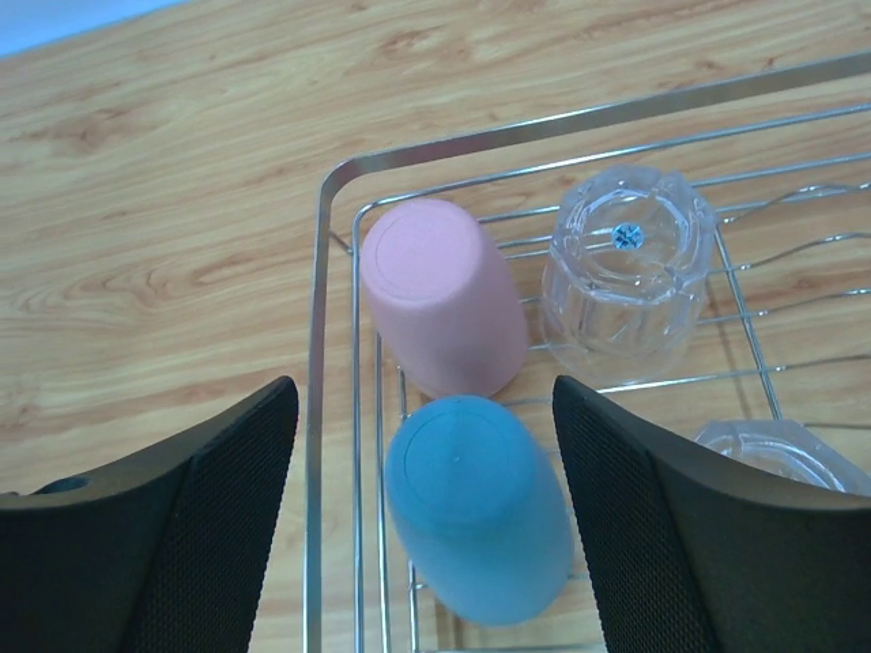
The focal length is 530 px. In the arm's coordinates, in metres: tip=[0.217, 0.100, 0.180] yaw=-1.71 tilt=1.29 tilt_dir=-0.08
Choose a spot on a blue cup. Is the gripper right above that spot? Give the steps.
Blue cup: pixel (477, 499)
Where the gripper would land: (450, 428)
Gap right in the picture ≈ 0.007 m
Gap up in the picture ≈ -0.024 m
Picture right, in the arm's axes = (cos(yaw), sin(yaw)) = (cos(-1.71), sin(-1.71)) = (-0.139, -0.990)
Picture up, in the arm's axes = (-sin(yaw), cos(yaw)) = (0.990, -0.139)
Move = gap right * picture right + gap up * picture up = 0.007 * (-0.139, -0.990) + (-0.024) * (0.990, -0.139) = (-0.025, -0.004) m
Goal = tip + move = (0.217, 0.100) + (-0.025, -0.004) = (0.192, 0.096) m
Distance to move = sqrt((-0.025)^2 + (-0.004)^2) = 0.025 m
Lined up (within 0.02 m)? 0.025 >= 0.02, so no
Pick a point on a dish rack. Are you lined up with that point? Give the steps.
Dish rack: pixel (781, 343)
Where the gripper would land: (450, 428)
Gap right in the picture ≈ 0.170 m
Gap up in the picture ≈ 0.069 m
Picture right, in the arm's axes = (cos(yaw), sin(yaw)) = (cos(-1.71), sin(-1.71)) = (-0.139, -0.990)
Picture up, in the arm's axes = (-sin(yaw), cos(yaw)) = (0.990, -0.139)
Move = gap right * picture right + gap up * picture up = 0.170 * (-0.139, -0.990) + 0.069 * (0.990, -0.139) = (0.045, -0.178) m
Goal = tip + move = (0.217, 0.100) + (0.045, -0.178) = (0.262, -0.078) m
Distance to move = sqrt(0.045^2 + (-0.178)^2) = 0.184 m
Lined up (within 0.02 m)? 0.184 >= 0.02, so no
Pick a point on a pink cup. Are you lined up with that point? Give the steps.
Pink cup: pixel (445, 309)
Where the gripper would land: (450, 428)
Gap right in the picture ≈ -0.003 m
Gap up in the picture ≈ 0.049 m
Picture right, in the arm's axes = (cos(yaw), sin(yaw)) = (cos(-1.71), sin(-1.71)) = (-0.139, -0.990)
Picture up, in the arm's axes = (-sin(yaw), cos(yaw)) = (0.990, -0.139)
Move = gap right * picture right + gap up * picture up = -0.003 * (-0.139, -0.990) + 0.049 * (0.990, -0.139) = (0.049, -0.004) m
Goal = tip + move = (0.217, 0.100) + (0.049, -0.004) = (0.266, 0.096) m
Distance to move = sqrt(0.049^2 + (-0.004)^2) = 0.049 m
Lined up (within 0.02 m)? 0.049 >= 0.02, so no
